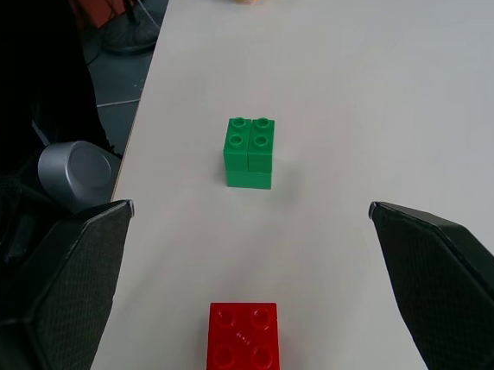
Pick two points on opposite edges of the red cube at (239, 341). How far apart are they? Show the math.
True size: about 2.9 cm
Endpoints: (208, 341), (278, 341)
Size in the image = 278 - 208 = 70 px
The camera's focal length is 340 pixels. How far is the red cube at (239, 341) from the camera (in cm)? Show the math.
Distance = focal length * true size / size in the image = 340 * 2.9 / 70 = 14.1 cm
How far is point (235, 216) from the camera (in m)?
0.222
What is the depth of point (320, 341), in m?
0.166
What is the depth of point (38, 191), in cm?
36.5
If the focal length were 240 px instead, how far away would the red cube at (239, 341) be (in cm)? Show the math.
Distance = focal length * true size / size in the image = 240 * 2.9 / 70 = 9.9 cm
